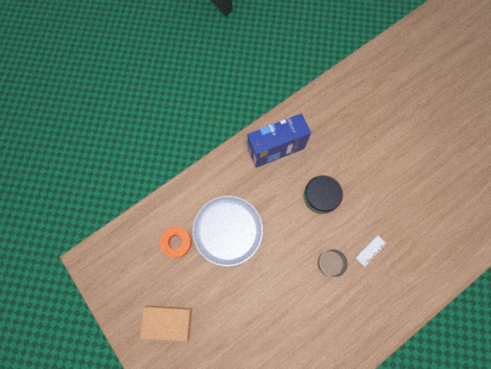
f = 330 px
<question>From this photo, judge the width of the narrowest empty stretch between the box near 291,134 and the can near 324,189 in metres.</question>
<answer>0.079</answer>
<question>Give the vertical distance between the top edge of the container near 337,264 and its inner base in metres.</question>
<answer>0.031</answer>
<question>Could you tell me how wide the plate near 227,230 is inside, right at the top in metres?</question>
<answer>0.153</answer>
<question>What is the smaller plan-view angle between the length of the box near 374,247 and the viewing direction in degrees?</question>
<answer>51</answer>
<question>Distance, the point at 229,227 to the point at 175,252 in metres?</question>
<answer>0.130</answer>
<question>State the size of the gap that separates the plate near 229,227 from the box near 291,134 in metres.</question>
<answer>0.085</answer>
